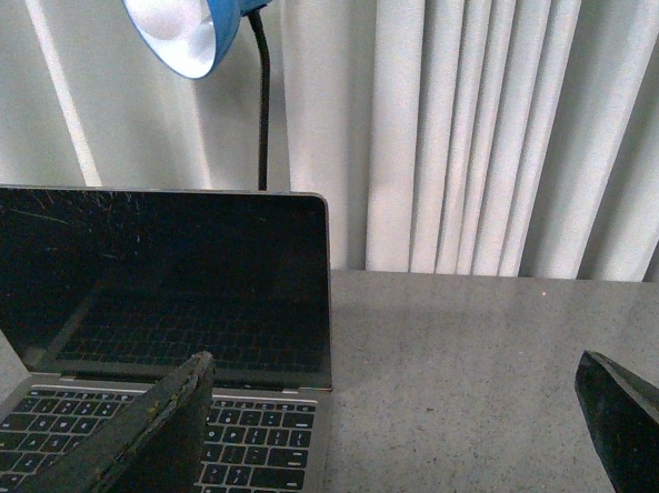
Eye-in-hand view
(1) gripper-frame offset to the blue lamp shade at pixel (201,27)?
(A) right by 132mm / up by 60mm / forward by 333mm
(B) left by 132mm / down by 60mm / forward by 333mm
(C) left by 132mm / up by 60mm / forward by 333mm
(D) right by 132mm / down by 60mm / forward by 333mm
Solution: C
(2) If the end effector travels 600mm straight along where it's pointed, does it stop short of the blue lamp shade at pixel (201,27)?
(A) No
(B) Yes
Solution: A
